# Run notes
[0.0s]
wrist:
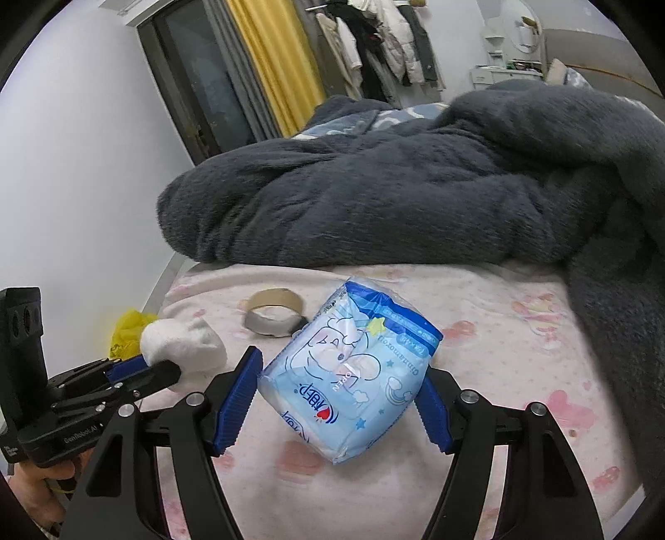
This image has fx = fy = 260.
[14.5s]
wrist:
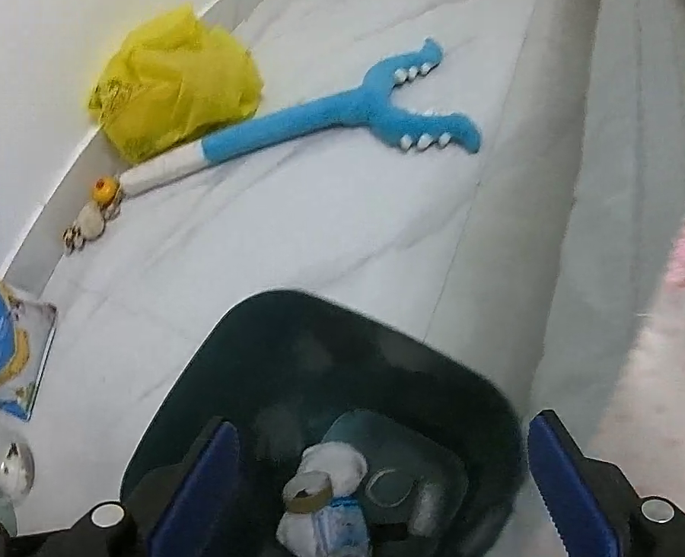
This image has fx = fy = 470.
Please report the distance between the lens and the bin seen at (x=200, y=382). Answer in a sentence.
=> The bin seen at (x=200, y=382) appears at a camera distance of 31.5 centimetres.
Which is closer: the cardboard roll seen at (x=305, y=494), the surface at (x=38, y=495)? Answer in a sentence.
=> Measured from the camera, the closer of the cardboard roll seen at (x=305, y=494) and the surface at (x=38, y=495) is the cardboard roll seen at (x=305, y=494).
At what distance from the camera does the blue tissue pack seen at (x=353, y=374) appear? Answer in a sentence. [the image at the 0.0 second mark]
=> The distance from the camera to the blue tissue pack seen at (x=353, y=374) comes out to 9.3 centimetres.
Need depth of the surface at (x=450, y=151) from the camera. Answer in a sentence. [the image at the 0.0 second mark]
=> From where the picture was taken, the surface at (x=450, y=151) is about 24.5 centimetres away.
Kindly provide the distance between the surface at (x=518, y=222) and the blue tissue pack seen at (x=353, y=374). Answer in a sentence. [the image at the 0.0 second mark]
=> The real-world distance between the surface at (x=518, y=222) and the blue tissue pack seen at (x=353, y=374) is approximately 19.6 centimetres.
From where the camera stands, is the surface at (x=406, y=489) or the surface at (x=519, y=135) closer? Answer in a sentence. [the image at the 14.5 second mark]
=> Of the surface at (x=406, y=489) and the surface at (x=519, y=135), nearest the camera position is the surface at (x=406, y=489).
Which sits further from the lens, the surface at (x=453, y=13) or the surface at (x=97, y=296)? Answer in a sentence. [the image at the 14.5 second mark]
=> Measured from the camera, the farther of the surface at (x=97, y=296) and the surface at (x=453, y=13) is the surface at (x=453, y=13).
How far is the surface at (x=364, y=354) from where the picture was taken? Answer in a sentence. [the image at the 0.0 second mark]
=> The range from the camera to the surface at (x=364, y=354) is 9.6 centimetres.
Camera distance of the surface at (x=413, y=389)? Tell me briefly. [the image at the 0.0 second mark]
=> The surface at (x=413, y=389) sits 9.1 centimetres from the camera.
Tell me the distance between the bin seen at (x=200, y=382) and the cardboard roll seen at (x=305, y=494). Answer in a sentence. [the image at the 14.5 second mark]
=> The 3D distance between the bin seen at (x=200, y=382) and the cardboard roll seen at (x=305, y=494) comes to 21.9 centimetres.
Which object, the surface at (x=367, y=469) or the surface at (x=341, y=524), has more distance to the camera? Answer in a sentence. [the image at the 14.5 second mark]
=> Of the surface at (x=367, y=469) and the surface at (x=341, y=524), the one with the larger depth is the surface at (x=367, y=469).
